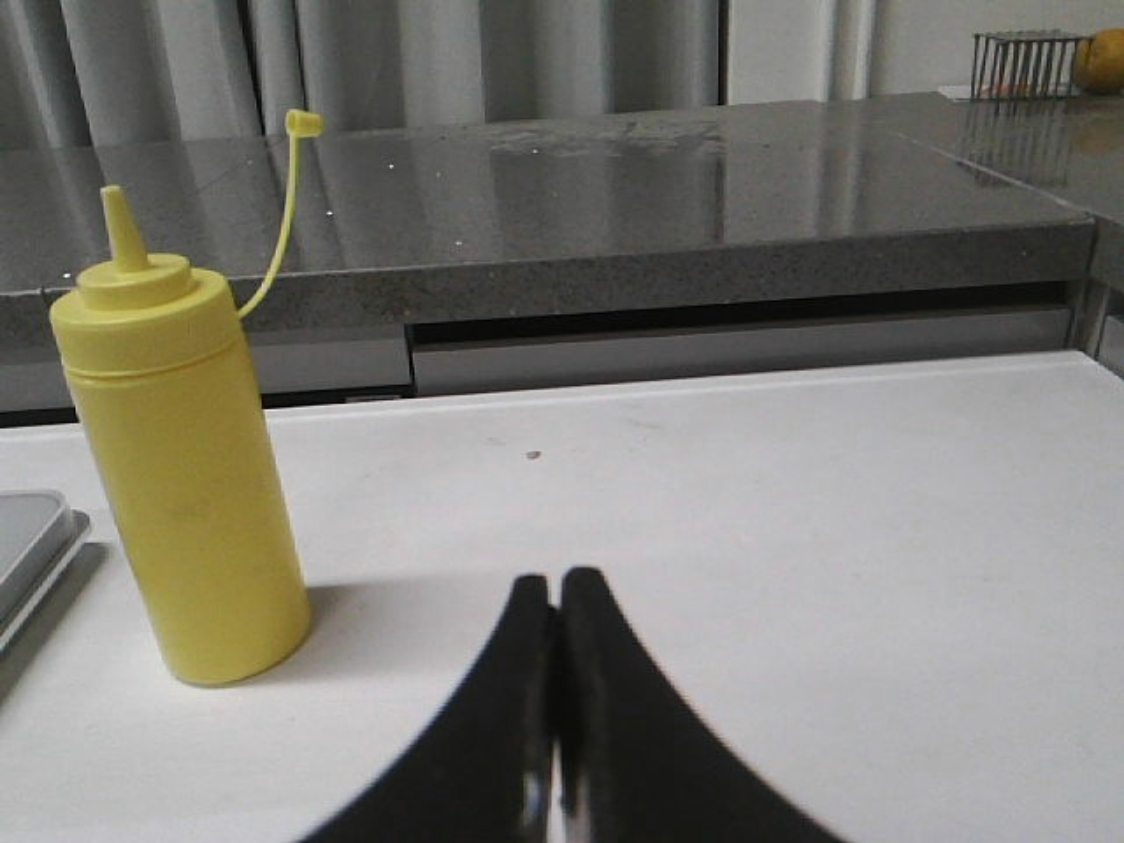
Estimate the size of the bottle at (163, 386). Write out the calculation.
Real size ~ 20.0 cm
Opposite edges: (106, 189), (248, 674)
Size in pixels = sqrt((248 - 106)**2 + (674 - 189)**2) = 505 px
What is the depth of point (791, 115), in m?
1.01
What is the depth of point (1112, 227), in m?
0.55
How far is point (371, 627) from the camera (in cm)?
39.4
